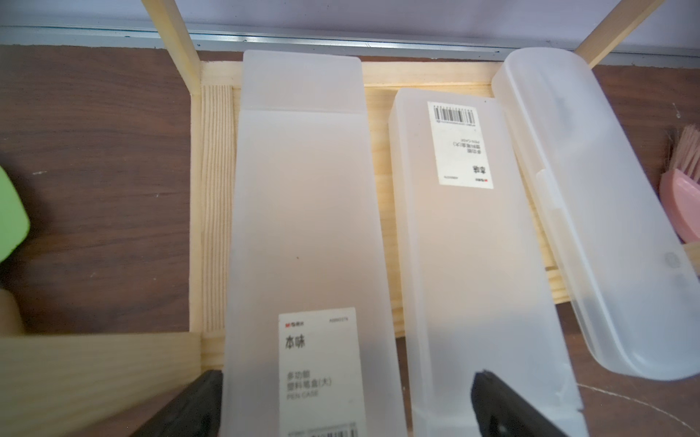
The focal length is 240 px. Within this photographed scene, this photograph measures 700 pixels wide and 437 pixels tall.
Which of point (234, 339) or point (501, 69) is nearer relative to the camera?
point (234, 339)

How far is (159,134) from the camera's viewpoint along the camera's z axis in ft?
0.56

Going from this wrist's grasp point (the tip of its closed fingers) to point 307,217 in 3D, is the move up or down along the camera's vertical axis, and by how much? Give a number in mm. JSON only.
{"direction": "up", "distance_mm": 57}

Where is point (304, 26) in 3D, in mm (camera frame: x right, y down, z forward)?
(-43, -184, 234)

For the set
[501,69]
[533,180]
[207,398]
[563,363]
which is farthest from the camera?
[501,69]

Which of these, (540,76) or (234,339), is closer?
(234,339)

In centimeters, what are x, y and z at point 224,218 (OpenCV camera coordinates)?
(-7.5, -0.8, 14.7)

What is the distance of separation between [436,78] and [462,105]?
5.3 centimetres

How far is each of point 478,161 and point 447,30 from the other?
0.639ft

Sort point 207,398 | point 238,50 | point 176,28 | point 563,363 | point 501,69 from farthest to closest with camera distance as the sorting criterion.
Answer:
1. point 238,50
2. point 501,69
3. point 176,28
4. point 563,363
5. point 207,398

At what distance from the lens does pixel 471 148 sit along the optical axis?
14.9 centimetres

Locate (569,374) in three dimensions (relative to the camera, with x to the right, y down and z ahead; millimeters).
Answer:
(97, 58, 108)

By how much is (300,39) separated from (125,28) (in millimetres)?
141

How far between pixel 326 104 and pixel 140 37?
0.599 ft

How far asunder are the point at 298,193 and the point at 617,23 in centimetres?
26.8

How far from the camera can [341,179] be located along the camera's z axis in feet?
0.43

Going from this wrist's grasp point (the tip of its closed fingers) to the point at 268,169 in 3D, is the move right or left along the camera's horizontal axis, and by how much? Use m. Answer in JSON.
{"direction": "left", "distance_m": 0.042}

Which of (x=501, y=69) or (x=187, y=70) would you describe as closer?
(x=187, y=70)

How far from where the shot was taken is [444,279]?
0.12m

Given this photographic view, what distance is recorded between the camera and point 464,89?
0.20 meters

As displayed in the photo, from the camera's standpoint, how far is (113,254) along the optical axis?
14.4cm

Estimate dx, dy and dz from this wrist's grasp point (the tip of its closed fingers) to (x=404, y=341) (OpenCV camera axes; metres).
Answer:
(0.032, 0.011, 0.053)

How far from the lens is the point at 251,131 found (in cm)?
13.2

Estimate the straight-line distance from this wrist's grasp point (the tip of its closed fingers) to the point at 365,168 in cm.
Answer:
9.3

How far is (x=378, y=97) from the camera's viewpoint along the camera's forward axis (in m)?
0.18

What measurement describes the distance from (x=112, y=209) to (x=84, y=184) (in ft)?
0.08

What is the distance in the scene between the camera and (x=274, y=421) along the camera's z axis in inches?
3.46
